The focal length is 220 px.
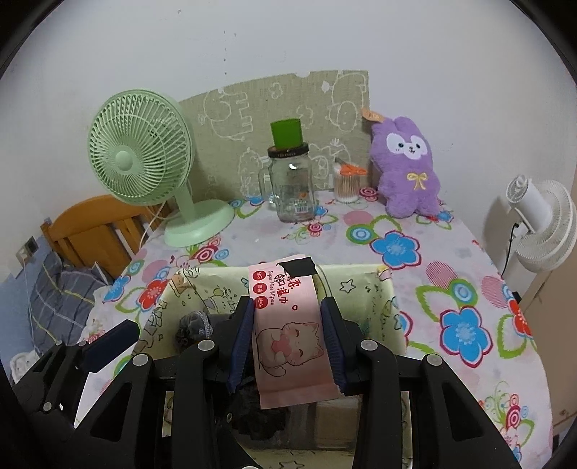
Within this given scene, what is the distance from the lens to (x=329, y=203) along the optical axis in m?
0.461

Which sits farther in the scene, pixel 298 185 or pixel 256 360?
pixel 298 185

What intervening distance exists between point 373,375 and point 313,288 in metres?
0.070

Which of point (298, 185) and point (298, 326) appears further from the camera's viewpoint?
point (298, 185)

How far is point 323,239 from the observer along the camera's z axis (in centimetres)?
36.6

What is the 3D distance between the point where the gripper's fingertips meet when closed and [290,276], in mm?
20

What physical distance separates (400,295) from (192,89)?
0.570 meters

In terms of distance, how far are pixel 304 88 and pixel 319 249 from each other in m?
0.340

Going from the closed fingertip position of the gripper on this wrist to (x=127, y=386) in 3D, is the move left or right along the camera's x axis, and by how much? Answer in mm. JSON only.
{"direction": "left", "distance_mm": 55}

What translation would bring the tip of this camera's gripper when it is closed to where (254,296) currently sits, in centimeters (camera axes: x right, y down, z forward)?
(-2.0, -0.7, -0.2)

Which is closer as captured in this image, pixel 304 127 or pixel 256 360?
pixel 256 360

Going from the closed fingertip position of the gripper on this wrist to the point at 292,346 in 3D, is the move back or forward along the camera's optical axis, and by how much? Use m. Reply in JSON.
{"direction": "back", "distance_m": 0.022}

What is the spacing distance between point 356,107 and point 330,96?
0.061 metres

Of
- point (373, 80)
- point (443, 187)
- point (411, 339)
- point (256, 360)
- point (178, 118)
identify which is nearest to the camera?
point (256, 360)

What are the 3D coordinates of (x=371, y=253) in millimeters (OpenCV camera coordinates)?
(129, 9, 320)

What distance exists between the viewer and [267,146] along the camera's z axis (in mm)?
469

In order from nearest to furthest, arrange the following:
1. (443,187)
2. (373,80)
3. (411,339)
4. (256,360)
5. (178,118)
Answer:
1. (256,360)
2. (411,339)
3. (178,118)
4. (373,80)
5. (443,187)

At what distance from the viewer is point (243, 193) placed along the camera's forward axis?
1.791 feet

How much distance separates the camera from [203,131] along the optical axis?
1.467 feet

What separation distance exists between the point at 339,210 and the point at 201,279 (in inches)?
12.33

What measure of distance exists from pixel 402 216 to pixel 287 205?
0.217 m

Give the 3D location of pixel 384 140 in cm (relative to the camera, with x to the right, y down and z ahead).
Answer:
(19.1, -20.9, 36.9)

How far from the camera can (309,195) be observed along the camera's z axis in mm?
390

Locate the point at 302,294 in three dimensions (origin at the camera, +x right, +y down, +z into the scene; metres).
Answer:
(0.009, 0.027, 0.124)

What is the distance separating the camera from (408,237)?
33.3 centimetres

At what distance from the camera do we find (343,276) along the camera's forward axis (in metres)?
0.174

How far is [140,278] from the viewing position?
358mm
